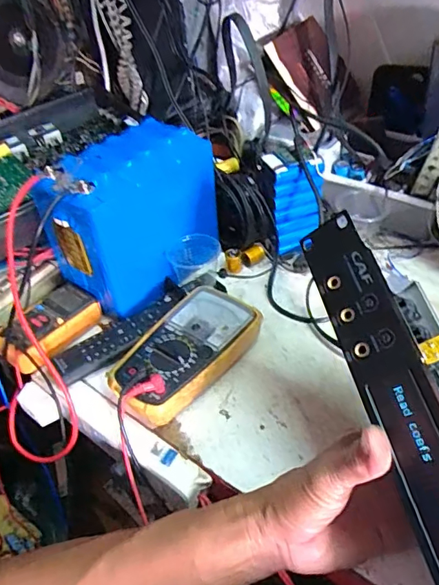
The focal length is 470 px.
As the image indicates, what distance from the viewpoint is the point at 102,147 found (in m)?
0.53

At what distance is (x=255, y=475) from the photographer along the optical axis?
0.41 metres

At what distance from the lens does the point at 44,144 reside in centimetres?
69.9

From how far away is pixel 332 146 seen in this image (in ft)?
2.14

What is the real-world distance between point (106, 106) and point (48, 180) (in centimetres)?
30.7

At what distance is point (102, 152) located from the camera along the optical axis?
0.52 metres

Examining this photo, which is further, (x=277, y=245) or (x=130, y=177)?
(x=277, y=245)

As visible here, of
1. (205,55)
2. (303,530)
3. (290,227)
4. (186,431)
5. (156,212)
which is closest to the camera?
(303,530)

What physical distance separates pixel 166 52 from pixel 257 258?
33.2 cm

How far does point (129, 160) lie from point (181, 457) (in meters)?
0.30

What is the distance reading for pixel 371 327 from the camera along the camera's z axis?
31.2cm

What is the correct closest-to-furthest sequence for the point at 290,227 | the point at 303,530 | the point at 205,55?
the point at 303,530 → the point at 290,227 → the point at 205,55

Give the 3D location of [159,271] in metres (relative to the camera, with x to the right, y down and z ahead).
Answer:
(-0.072, -0.025, 0.561)

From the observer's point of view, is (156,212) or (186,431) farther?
(156,212)

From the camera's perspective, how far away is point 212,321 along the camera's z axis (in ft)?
1.63

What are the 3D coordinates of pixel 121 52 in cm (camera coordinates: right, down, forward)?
(-15.1, -36.9, 72.2)

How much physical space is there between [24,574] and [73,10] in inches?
30.29

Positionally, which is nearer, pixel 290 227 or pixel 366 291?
pixel 366 291

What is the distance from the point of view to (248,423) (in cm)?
44.9

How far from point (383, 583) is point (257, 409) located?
0.17 m

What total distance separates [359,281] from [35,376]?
36.3 cm

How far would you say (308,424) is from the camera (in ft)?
1.47

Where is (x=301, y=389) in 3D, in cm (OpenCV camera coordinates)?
(8.4, 9.9, 48.0)
